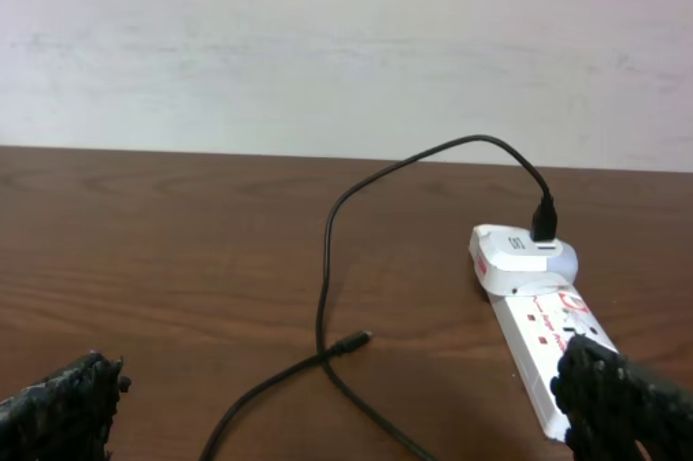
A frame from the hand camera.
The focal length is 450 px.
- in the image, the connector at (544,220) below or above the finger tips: Above
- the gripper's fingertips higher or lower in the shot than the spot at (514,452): Higher
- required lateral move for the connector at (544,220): Right
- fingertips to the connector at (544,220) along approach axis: 9.0in
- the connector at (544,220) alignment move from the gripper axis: 6.4in to the right; 2.4in down
